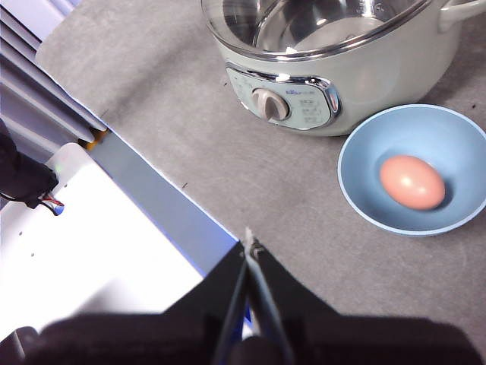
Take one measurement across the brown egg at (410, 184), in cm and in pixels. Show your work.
Actual span ≈ 4.1 cm
Edges: (395, 200), (429, 165)
Span in pixels = √((429 - 395)² + (200 - 165)²) = 49 px
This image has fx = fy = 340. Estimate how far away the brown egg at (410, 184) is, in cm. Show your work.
Depth = focal length × actual span / span in pixels = 340 × 4.1 / 49 = 28.4 cm
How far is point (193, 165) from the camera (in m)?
0.443
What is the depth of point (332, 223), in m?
0.347
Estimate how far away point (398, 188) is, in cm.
30.7
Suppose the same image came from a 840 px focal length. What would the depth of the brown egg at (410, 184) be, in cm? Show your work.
Depth = focal length × actual span / span in pixels = 840 × 4.1 / 49 = 70.3 cm
